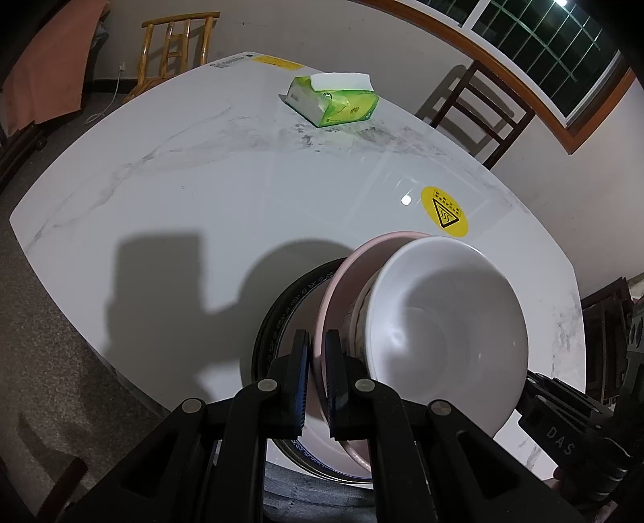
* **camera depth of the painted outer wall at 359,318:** 10.6 cm.
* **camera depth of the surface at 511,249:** 38.1 cm.
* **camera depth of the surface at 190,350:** 17.2 cm.
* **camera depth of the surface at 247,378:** 17.7 cm.
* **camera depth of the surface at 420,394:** 14.3 cm.
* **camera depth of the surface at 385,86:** 85.7 cm.
